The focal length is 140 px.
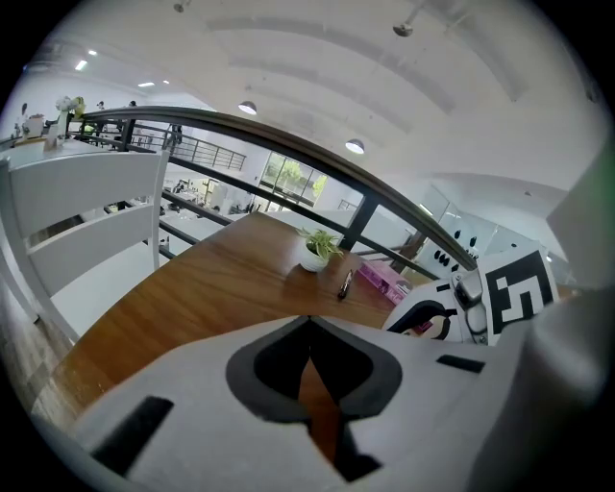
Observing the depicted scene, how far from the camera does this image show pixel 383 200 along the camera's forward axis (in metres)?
0.510

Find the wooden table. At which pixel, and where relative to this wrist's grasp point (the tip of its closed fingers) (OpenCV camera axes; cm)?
[211,287], offset (-12.6, 0.2, 4.6)

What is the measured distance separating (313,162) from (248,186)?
10.41 inches

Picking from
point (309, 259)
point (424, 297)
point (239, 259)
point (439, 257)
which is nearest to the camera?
point (424, 297)

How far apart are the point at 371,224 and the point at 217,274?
2.234 metres

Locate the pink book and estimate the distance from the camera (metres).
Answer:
(384, 282), 0.346 metres

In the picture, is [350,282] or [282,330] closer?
[282,330]

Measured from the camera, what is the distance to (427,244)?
10.830ft

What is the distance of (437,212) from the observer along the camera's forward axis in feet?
9.661

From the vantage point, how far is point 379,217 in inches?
81.48

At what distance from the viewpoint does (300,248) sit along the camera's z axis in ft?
1.205

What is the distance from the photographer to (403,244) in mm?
2240

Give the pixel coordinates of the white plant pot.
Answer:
[314,253]

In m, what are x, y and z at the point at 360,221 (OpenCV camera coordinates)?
(0.216, -0.088, 0.557)

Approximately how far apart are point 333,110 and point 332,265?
503.2 cm

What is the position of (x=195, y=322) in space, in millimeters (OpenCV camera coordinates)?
(-111, 79, 111)

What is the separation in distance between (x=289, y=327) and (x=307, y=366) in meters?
0.083

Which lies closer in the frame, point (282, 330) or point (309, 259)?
point (282, 330)

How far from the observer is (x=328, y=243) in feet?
0.904

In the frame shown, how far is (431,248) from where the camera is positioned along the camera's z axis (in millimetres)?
3167
